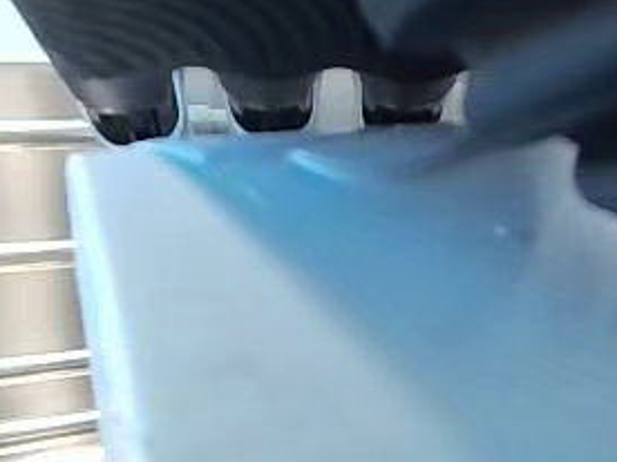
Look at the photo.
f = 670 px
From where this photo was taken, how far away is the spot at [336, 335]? Around 7.4 cm
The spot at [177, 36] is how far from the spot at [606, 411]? Around 7.3 cm
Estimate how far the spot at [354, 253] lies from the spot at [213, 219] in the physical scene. Around 1.6 cm
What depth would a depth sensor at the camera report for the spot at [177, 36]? Around 9.7 cm
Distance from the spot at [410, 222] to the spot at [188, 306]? Around 2.9 cm
